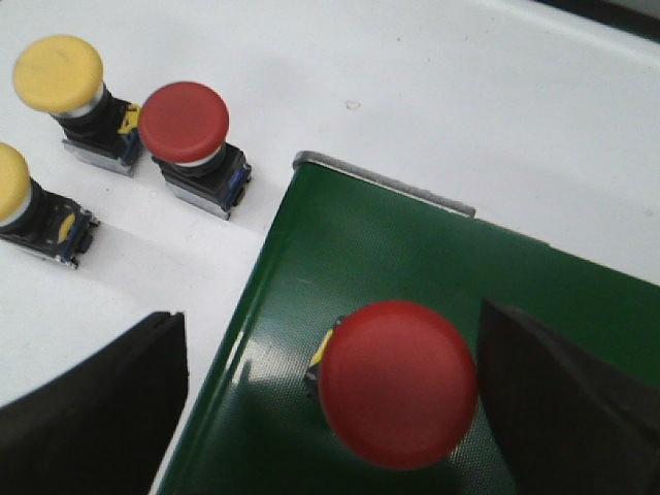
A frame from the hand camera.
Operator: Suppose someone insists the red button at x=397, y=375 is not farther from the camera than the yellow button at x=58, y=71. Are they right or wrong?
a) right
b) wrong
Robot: a
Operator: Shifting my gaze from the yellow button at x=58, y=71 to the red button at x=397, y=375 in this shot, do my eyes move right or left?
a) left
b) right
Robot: b
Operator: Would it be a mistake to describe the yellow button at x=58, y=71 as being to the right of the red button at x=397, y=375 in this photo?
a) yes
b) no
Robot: a
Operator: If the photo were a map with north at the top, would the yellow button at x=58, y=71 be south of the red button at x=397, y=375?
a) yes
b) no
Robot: b
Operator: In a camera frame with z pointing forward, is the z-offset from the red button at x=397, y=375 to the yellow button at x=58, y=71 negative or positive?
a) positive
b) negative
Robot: a
